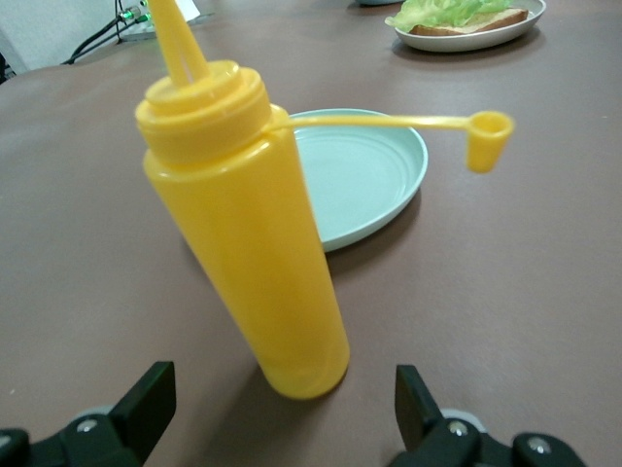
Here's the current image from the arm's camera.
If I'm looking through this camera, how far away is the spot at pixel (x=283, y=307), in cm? 13.8 centimeters
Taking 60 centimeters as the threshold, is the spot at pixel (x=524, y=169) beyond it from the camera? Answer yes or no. no
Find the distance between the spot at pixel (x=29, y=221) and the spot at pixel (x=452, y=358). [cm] 40.9 centimeters
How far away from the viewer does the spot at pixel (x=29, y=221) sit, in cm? 37.5 centimeters
